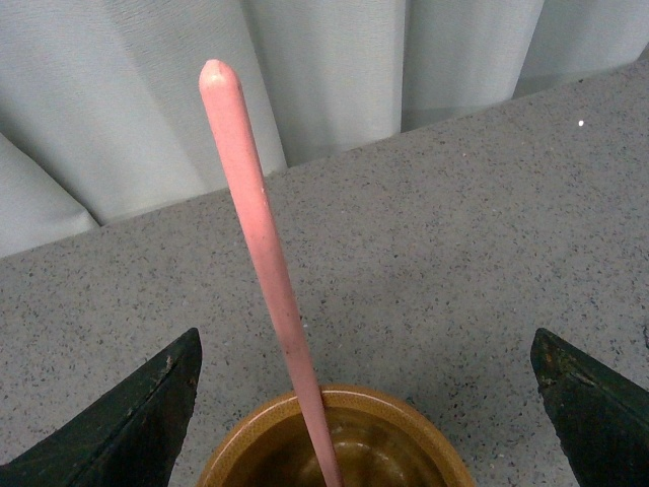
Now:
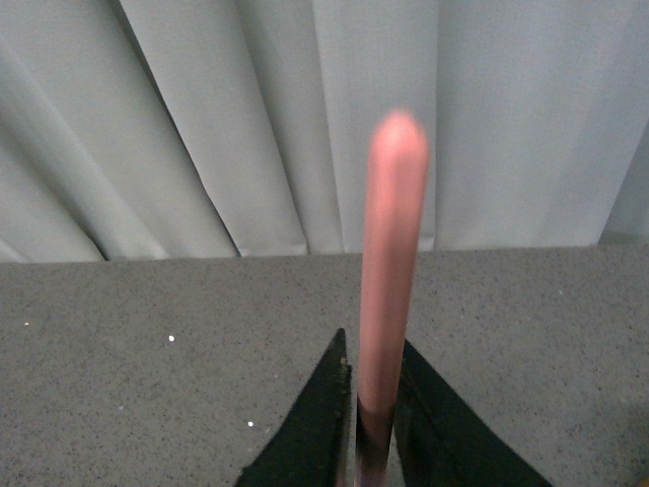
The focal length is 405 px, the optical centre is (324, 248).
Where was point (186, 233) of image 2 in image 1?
out of view
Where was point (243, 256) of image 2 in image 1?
out of view
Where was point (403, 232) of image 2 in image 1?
moved
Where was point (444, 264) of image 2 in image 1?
[100, 245]
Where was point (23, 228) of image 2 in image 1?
out of view
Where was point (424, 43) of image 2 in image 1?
out of view
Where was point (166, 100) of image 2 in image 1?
out of view
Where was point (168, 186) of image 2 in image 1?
out of view
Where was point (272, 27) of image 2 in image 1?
out of view
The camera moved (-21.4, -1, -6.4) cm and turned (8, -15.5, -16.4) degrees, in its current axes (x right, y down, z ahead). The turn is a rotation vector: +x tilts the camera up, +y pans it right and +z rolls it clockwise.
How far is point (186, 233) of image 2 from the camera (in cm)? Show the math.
Same point in image 1: out of view, so can't triangulate
Depth ~ 45.4 cm
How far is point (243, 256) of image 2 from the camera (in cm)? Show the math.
Same point in image 1: out of view, so can't triangulate
Depth ~ 47.6 cm
